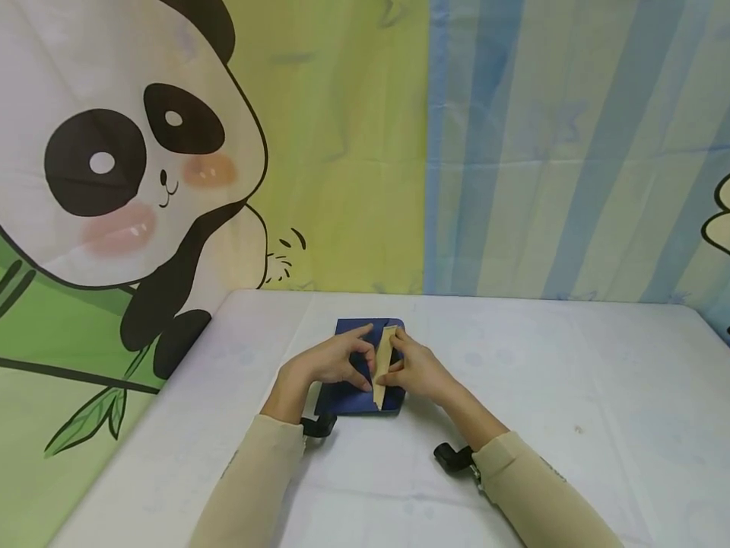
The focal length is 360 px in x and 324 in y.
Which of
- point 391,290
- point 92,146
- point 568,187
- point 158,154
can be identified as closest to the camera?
point 92,146

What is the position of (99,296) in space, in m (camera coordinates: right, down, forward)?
(-0.342, 0.033, 0.459)

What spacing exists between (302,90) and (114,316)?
459 millimetres

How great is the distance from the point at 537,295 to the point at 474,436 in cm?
43.0

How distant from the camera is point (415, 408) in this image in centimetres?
57.3

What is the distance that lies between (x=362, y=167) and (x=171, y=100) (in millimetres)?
322

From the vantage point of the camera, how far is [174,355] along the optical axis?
0.658m

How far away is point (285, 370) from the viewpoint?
50.8 centimetres

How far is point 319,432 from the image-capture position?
0.504 metres

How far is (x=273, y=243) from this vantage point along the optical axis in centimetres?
76.6

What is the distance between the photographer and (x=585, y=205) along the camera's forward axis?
2.026ft

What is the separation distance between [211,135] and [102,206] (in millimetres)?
241

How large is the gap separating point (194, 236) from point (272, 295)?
9.11 inches

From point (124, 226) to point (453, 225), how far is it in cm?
52.7

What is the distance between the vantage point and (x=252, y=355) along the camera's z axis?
2.217ft

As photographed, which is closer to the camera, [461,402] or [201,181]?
[461,402]

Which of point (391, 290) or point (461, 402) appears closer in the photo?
point (461, 402)

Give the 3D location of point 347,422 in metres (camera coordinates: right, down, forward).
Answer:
(-0.028, 0.256, 0.553)

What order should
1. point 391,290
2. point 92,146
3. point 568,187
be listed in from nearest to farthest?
point 92,146 → point 568,187 → point 391,290

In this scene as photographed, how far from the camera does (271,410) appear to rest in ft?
1.538

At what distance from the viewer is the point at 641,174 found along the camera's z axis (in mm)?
576

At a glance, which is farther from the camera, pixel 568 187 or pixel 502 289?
pixel 502 289

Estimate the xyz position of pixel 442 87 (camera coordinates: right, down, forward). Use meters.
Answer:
(0.113, -0.302, 0.520)
